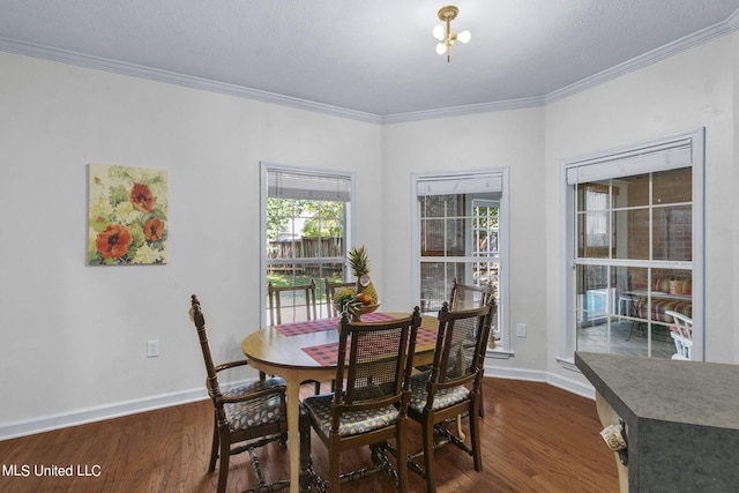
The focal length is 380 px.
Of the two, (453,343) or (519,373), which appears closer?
(453,343)

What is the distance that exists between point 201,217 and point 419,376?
7.15 ft

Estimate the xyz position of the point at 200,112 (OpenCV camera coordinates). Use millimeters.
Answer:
(-1419, -1124, 3211)

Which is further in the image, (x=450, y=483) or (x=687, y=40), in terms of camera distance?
(x=687, y=40)

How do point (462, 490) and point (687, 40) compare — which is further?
point (687, 40)

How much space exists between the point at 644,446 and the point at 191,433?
277 centimetres

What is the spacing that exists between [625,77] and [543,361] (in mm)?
2510

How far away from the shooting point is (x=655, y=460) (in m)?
0.67

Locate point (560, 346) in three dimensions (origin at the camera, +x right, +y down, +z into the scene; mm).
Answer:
(1734, 912, 3473)

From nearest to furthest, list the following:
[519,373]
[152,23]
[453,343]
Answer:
[453,343] → [152,23] → [519,373]

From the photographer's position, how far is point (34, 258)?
2.66m

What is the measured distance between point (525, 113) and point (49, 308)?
13.9ft

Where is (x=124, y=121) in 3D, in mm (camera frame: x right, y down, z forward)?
(-1875, -953, 2924)

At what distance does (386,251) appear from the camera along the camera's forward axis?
13.5ft

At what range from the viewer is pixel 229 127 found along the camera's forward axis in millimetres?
3330

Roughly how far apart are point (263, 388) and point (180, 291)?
137 cm

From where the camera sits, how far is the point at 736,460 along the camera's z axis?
620 millimetres

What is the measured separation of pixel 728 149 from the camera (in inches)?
93.8

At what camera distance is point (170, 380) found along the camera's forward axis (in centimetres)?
310

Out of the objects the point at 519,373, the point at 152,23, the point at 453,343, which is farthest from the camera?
the point at 519,373

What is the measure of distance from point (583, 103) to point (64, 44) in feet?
13.0

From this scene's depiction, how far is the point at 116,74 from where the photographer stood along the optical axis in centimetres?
289

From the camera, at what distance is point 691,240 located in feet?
8.70
